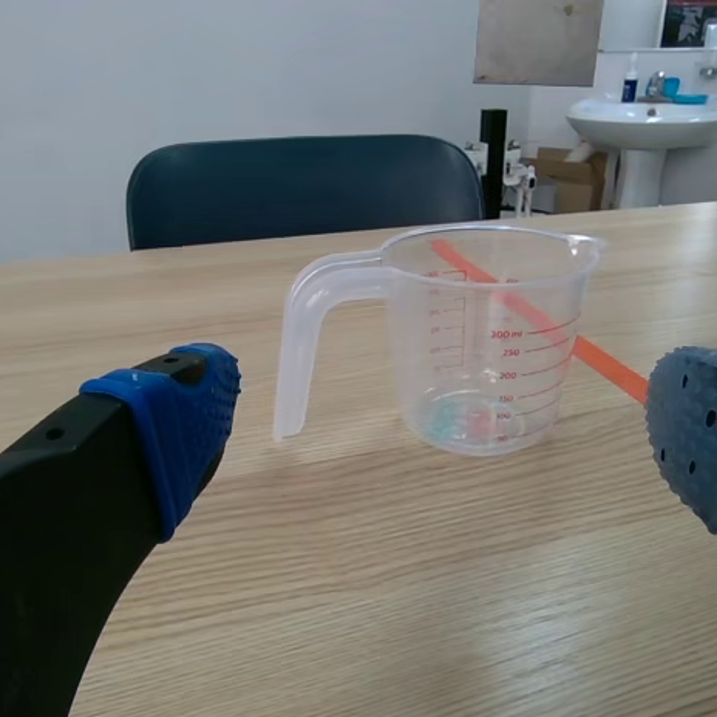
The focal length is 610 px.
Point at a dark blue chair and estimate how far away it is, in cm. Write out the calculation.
Pixel: (305, 186)
Endpoints: (126, 199), (477, 169)
Size in pixels = √((477 - 126)² + (199 - 169)²) = 352 px
Physical size ≈ 43.0 cm
Distance from the camera = focal length · physical size / size in pixels = 610 · 43.0 / 352 = 74.5 cm
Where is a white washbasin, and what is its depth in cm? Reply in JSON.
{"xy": [651, 116], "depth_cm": 224.8}
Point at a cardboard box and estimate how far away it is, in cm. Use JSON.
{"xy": [564, 169], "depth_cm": 254.4}
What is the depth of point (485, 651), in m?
0.184
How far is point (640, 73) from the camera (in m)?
2.377
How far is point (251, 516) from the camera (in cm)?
23.9
